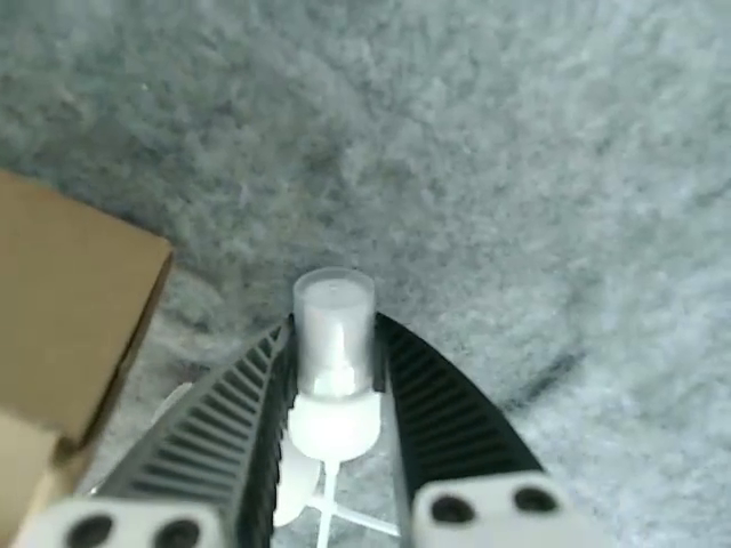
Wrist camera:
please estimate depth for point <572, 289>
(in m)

0.133

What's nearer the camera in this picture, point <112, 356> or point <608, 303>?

point <112, 356>

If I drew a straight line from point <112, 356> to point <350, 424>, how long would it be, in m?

0.057

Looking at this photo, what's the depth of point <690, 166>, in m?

0.118

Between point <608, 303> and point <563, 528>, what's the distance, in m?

0.079

